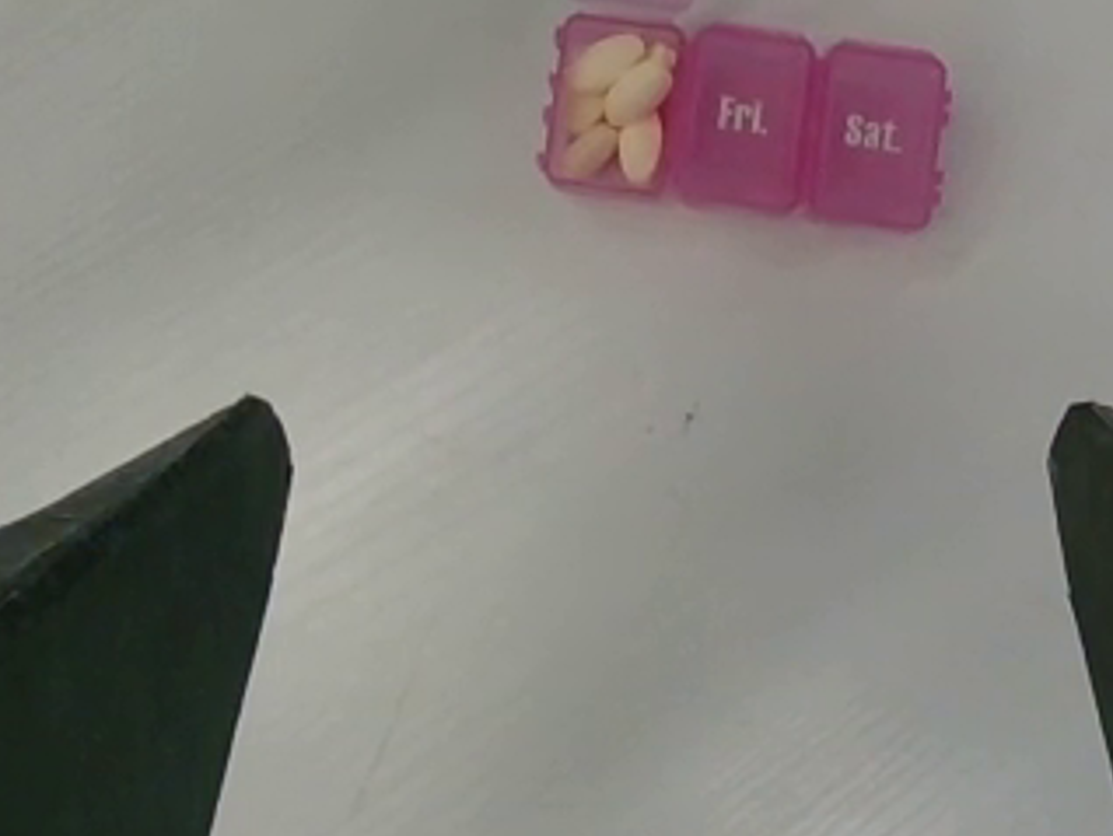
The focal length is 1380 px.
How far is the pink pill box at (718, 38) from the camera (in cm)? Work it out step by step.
True span ≈ 8.2 cm
Edges: (567, 19), (942, 66)
Span in the image = √((942 − 567)² + (66 − 19)²) = 378 px
Distance from the camera = focal length × true span ÷ span in the image = 1380 × 8.2 ÷ 378 = 29.9 cm
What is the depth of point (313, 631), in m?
0.298
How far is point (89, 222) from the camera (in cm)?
31.0
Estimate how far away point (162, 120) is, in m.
0.314
